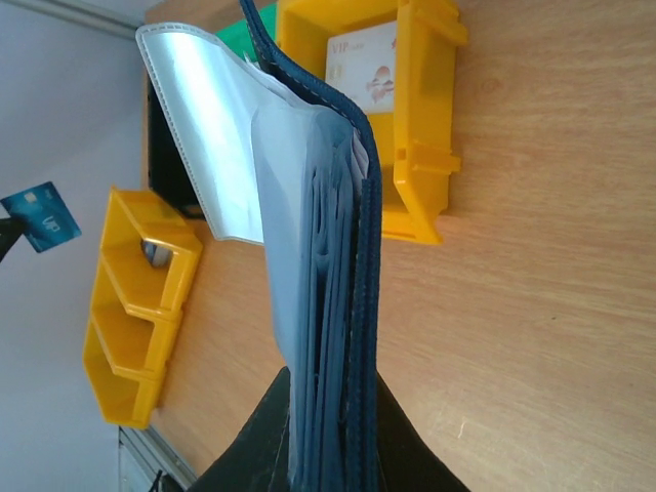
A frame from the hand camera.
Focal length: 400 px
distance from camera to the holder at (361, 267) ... 66 mm
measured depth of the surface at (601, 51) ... 229 mm
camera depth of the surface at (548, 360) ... 255 mm
